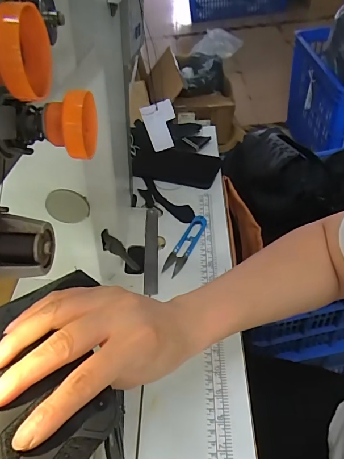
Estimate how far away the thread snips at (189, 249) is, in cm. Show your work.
Edge pixels: (200, 215), (164, 272)
Physical size ≈ 9.8 cm
Apparent size = √((200 − 164)² + (272 − 215)²) = 67 px
Focal length ≈ 360 px
Distance = focal length × physical size ÷ apparent size = 360 × 9.8 ÷ 67 = 52.7 cm
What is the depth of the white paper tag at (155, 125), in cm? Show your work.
Edge pixels: (154, 104), (169, 148)
Physical size ≈ 5.8 cm
Apparent size = √((169 − 154)² + (148 − 104)²) = 46 px
Distance = focal length × physical size ÷ apparent size = 360 × 5.8 ÷ 46 = 45.4 cm
